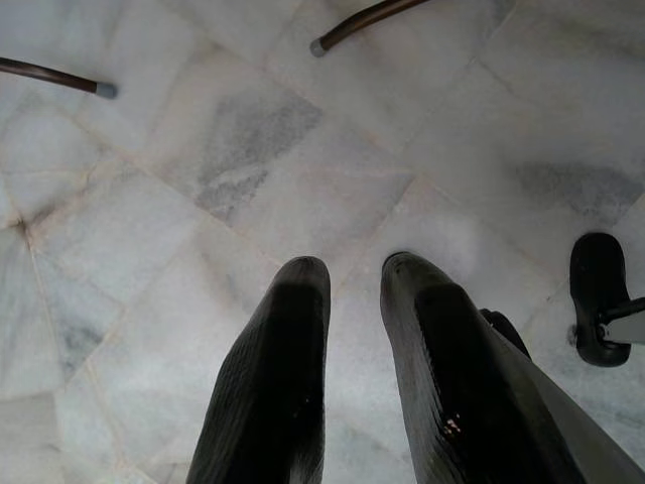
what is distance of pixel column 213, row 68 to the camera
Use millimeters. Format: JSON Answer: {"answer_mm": 719}
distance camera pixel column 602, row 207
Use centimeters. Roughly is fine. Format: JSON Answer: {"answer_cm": 63}
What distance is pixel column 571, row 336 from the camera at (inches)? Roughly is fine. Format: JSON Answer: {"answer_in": 25}
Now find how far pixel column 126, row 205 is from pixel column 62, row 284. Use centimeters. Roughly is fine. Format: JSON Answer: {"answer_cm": 20}
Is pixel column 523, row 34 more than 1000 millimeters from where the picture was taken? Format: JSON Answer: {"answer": false}
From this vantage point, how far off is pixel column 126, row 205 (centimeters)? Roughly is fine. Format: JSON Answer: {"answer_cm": 74}
